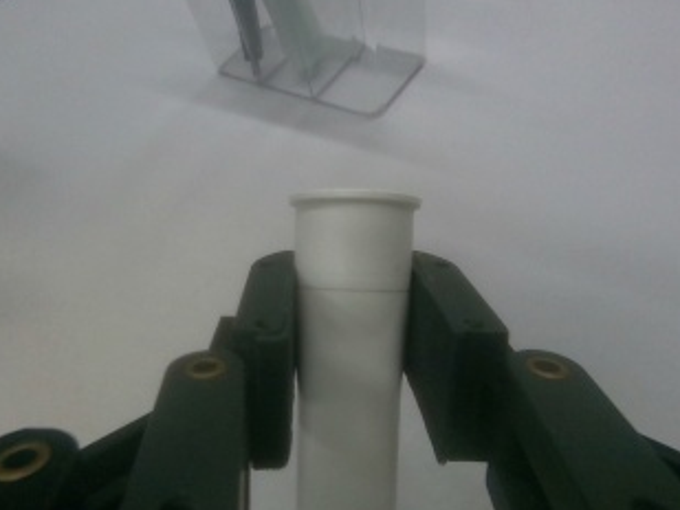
The depth of the tube at x=353, y=324 is 8 centimetres.
In terms of distance to the camera, between the holder at x=359, y=60 and pixel x=487, y=427 the larger belongs to the holder at x=359, y=60.
Seen from the camera, of pixel x=500, y=67 and pixel x=40, y=282 the further one is pixel x=500, y=67.
